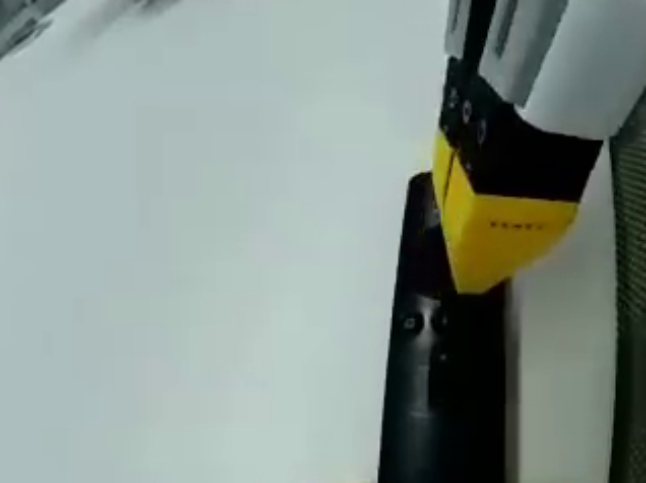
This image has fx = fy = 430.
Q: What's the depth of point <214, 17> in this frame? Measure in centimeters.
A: 35.7 centimeters
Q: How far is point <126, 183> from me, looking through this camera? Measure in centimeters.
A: 24.2 centimeters
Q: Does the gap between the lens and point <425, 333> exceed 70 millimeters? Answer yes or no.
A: Yes
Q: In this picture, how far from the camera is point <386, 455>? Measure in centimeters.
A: 10.7 centimeters
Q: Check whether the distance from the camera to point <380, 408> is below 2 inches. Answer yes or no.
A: No
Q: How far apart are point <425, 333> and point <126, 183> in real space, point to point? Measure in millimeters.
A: 203 millimeters
